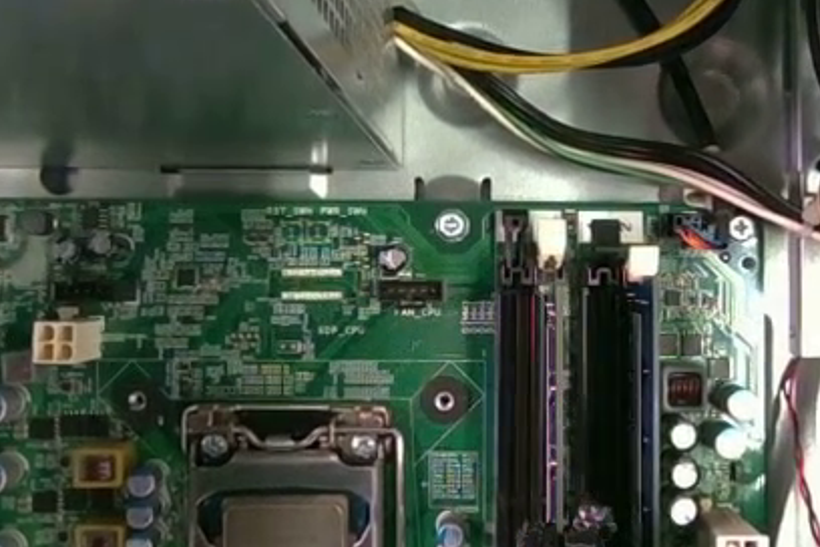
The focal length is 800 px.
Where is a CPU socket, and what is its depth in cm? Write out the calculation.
Location: (294, 529)
Endpoints: (189, 542), (402, 538)
Apparent size = √((402 - 189)² + (542 - 538)²) = 213 px
Actual size ≈ 5.0 cm
Distance from the camera = focal length · actual size / apparent size = 800 · 5.0 / 213 = 18.8 cm
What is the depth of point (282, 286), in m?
0.197
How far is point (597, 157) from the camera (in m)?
0.197
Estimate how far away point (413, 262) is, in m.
0.198
